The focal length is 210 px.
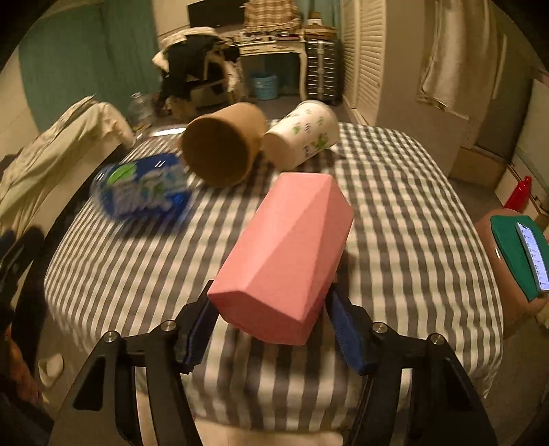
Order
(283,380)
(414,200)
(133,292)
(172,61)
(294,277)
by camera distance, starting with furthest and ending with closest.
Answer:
(172,61) → (414,200) → (133,292) → (283,380) → (294,277)

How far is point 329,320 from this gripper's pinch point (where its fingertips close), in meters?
0.05

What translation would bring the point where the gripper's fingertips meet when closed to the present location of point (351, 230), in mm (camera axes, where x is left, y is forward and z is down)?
(-68, 54, -36)

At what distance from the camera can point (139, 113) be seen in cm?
186.9

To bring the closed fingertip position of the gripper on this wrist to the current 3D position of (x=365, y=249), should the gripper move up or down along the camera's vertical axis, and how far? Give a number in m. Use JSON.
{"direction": "up", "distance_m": 0.020}

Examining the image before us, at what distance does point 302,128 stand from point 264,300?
19.9 cm

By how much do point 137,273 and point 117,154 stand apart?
5.676 ft

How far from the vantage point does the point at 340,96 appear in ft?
5.95

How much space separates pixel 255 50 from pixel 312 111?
6.637ft

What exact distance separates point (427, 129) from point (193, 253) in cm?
125.9

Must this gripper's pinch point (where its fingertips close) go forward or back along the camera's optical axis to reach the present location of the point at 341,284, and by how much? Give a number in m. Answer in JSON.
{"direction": "forward", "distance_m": 0.023}

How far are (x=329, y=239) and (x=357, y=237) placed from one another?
3.15 inches

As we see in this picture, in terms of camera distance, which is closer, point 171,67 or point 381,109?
point 381,109

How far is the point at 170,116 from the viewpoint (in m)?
2.11

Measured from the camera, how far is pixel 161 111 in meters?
2.10

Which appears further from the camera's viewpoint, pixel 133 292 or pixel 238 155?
pixel 238 155

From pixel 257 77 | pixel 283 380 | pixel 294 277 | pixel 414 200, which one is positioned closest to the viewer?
pixel 294 277

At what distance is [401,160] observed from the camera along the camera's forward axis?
10.09 inches

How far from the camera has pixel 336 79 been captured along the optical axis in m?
1.62

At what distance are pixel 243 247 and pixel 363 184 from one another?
0.18 metres

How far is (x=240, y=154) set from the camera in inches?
9.88

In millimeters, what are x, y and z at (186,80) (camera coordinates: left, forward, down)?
(621, 1114, -1052)

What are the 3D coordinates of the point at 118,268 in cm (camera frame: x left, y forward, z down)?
(16.3, 17.5, 3.9)

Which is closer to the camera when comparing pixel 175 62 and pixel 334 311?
pixel 334 311

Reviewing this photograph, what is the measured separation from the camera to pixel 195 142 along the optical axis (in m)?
0.22

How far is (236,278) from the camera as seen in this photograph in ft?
0.28

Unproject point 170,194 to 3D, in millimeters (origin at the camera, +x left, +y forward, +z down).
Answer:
(103, 190, -36)
